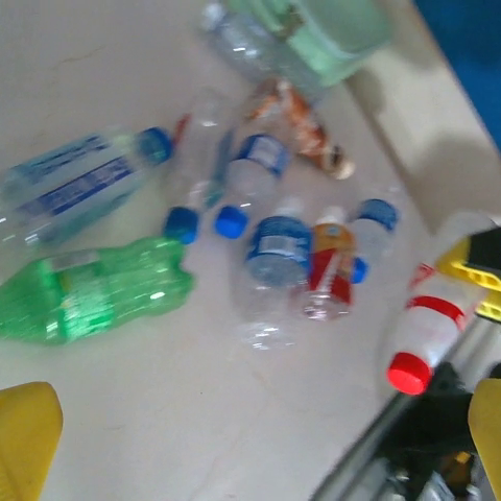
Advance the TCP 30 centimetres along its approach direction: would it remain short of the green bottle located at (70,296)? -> No
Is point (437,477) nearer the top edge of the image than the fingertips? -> No
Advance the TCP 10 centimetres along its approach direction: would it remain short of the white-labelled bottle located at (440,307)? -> Yes
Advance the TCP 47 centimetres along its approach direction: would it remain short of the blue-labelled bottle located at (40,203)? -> No
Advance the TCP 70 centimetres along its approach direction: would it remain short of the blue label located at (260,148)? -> No
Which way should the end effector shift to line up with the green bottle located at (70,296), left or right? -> Left
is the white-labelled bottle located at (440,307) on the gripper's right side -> Yes
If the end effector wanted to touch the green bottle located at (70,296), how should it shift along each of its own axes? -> Left: 12.1 centimetres, down: 6.7 centimetres, forward: 15.1 centimetres
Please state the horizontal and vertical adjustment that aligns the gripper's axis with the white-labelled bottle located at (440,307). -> Right: 14.7 centimetres, down: 11.6 centimetres
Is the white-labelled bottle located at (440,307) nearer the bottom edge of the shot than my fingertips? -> No
